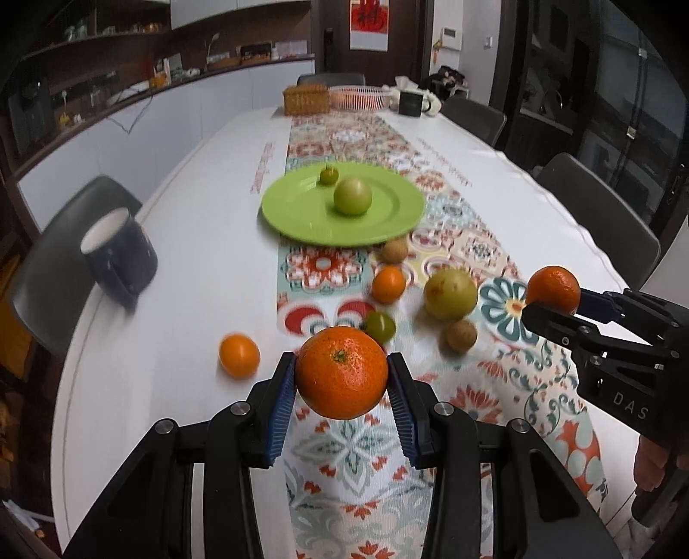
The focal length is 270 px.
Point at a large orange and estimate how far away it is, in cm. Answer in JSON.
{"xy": [340, 373], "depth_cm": 9.2}
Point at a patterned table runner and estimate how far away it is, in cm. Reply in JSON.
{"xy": [360, 501], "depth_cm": 13.9}
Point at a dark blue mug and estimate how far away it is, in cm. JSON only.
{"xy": [120, 257], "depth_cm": 21.2}
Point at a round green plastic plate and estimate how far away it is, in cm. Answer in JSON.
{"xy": [297, 204], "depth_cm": 34.7}
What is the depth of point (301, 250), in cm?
29.6
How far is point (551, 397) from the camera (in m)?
0.176
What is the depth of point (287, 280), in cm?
26.6
